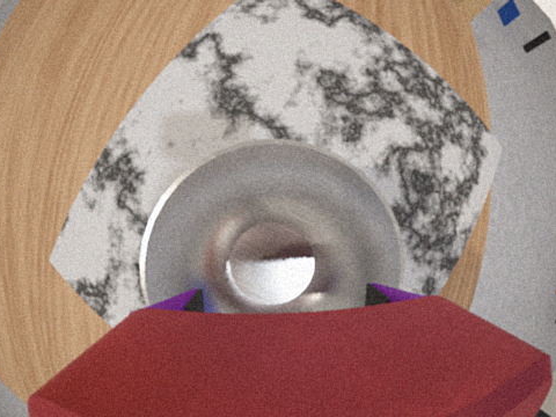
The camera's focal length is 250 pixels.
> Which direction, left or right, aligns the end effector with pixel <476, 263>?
Right
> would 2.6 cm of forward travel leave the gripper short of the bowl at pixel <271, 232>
Yes
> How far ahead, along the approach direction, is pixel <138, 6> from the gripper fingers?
7.3 cm
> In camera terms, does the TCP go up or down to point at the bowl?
Up
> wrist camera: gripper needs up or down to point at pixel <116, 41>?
Up
